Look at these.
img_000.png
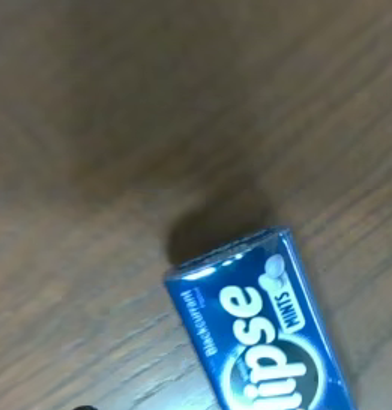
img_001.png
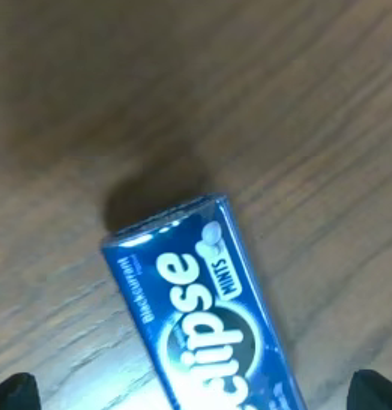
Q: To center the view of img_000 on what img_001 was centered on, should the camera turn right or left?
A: right
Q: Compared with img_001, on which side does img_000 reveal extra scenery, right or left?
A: left
